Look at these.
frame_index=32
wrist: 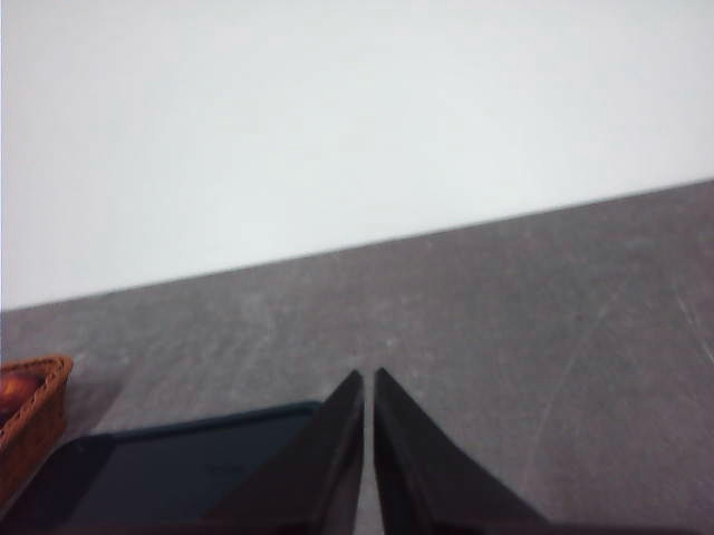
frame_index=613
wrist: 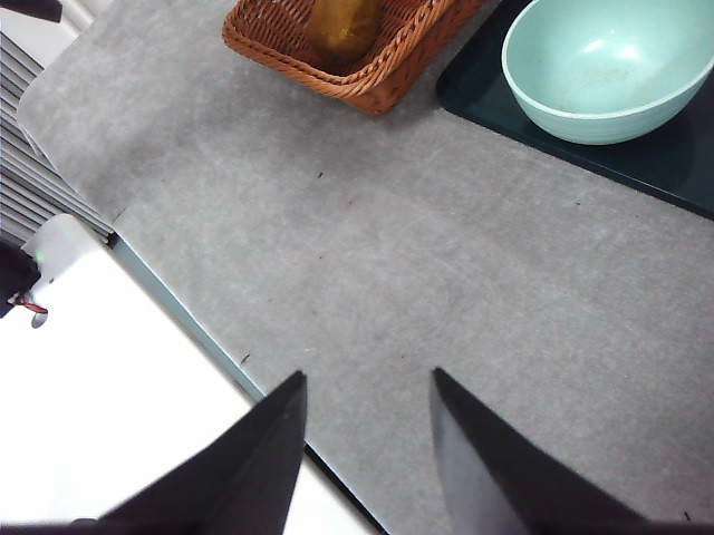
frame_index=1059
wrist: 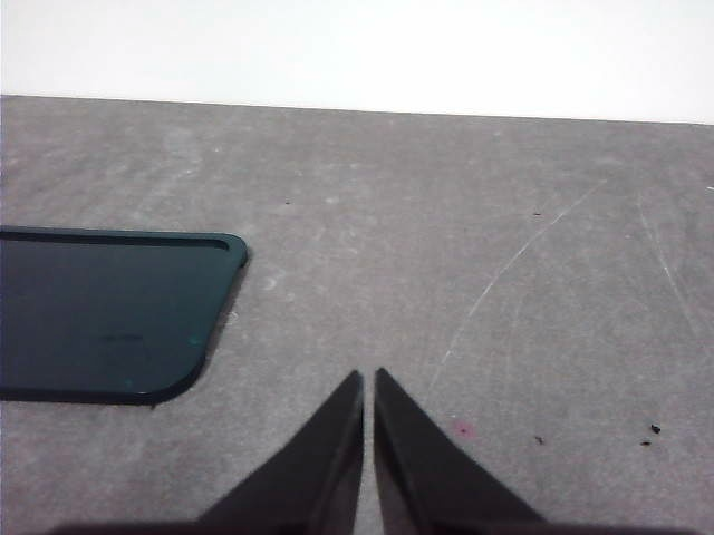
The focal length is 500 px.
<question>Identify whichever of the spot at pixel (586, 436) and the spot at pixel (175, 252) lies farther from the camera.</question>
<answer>spot at pixel (175, 252)</answer>
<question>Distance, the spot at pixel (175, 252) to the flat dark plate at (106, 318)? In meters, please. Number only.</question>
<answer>0.080</answer>
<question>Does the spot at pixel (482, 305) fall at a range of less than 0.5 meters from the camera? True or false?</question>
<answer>True</answer>
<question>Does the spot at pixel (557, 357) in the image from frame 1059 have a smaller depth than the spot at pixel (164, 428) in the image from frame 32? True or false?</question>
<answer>True</answer>
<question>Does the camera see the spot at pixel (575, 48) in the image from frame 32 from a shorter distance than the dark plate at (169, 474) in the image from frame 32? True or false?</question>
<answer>False</answer>
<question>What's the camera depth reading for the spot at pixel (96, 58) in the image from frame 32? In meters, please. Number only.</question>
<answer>0.670</answer>
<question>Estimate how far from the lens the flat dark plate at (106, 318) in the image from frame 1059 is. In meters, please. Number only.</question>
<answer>0.309</answer>
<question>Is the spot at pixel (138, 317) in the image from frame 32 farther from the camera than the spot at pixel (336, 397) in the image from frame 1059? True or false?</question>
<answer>True</answer>
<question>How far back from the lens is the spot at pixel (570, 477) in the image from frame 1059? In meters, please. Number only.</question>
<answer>0.232</answer>
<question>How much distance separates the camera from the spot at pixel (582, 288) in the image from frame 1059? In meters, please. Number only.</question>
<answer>0.360</answer>
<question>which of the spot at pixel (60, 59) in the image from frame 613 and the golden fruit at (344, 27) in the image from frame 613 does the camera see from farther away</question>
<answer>spot at pixel (60, 59) in the image from frame 613</answer>
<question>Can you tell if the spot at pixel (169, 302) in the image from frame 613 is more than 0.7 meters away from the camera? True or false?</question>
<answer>False</answer>
